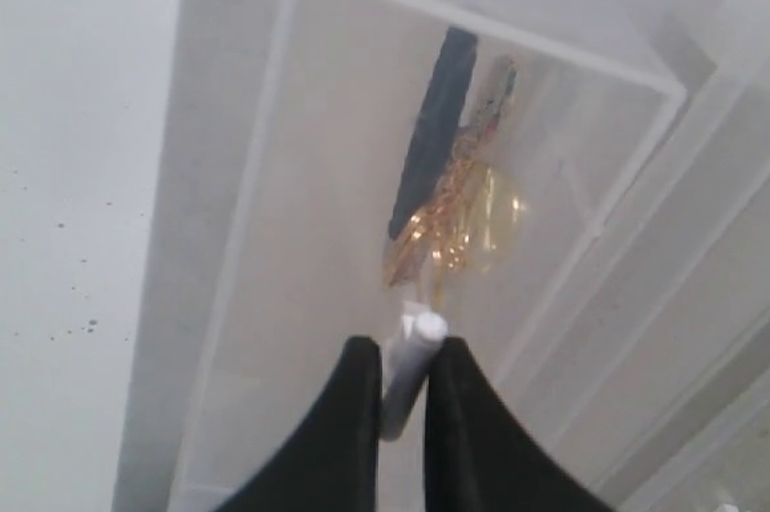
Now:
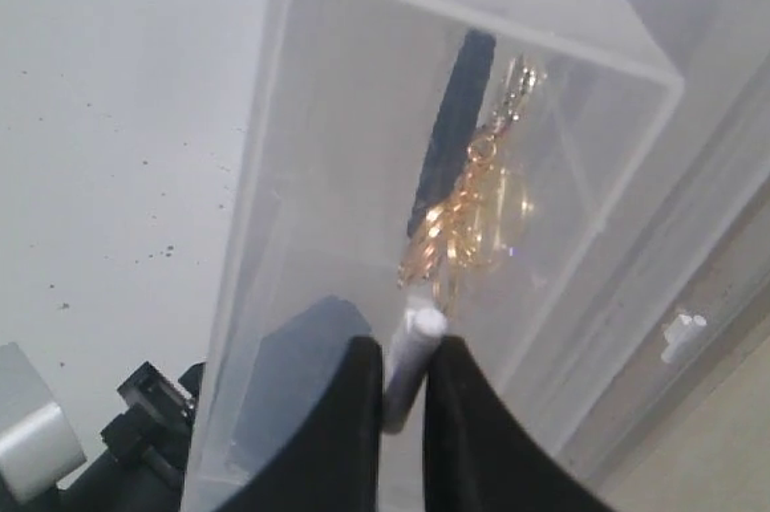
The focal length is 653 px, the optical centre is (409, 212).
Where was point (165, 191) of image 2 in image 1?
[85, 258]
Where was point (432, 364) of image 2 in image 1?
on the gripper
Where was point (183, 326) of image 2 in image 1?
[109, 409]
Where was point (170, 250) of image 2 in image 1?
[93, 325]
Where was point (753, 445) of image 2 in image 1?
out of view
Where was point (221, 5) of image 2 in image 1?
[150, 48]
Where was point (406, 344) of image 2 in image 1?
moved
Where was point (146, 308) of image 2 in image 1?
[65, 389]
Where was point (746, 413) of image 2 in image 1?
out of view
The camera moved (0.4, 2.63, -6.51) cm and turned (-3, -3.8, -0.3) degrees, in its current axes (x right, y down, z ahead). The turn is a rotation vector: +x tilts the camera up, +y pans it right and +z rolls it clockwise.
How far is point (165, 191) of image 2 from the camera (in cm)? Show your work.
Same point in image 1: (85, 258)
Lens distortion: small
Without the rotation = (85, 258) rotated by (3, 3.8, 0.3) degrees = (138, 221)
Shift in y = 221 - 191 = 30 px
Pixels from centre = 221 - 212 = 9 px
Depth = (focal length * move down - pixels from centre * move ahead) / shift = (653 * 2.63 - 9 * (-6.51)) / 30 = (1717.39 - (-58.59)) / 30 = 1775.98 / 30 = 59.2 cm
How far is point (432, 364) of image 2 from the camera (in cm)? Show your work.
Same point in image 1: it moves with the camera, so can't triangulate
Depth by eye ≈ 10.6 cm
